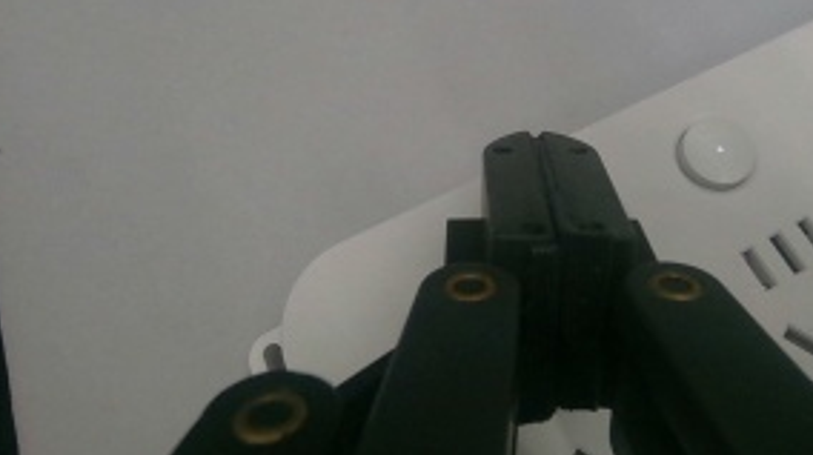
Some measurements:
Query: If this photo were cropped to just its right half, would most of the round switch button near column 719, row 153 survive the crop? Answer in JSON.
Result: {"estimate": "yes"}
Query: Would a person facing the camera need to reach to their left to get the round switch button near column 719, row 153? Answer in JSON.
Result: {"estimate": "yes"}
